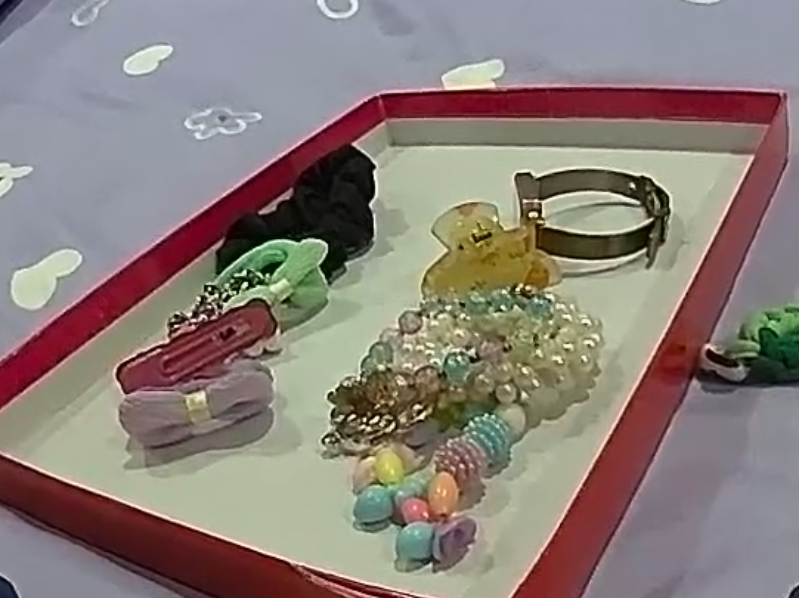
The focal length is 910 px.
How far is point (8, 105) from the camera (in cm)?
61.3
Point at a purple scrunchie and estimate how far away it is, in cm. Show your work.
Pixel: (157, 417)
Opposite edges: (122, 426), (272, 385)
Size in pixels = √((272 − 122)² + (426 − 385)²) = 156 px
Physical size ≈ 4.9 cm
Depth = focal length × physical size / size in pixels = 910 × 4.9 / 156 = 28.6 cm
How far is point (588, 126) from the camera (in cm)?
41.3
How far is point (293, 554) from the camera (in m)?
0.230
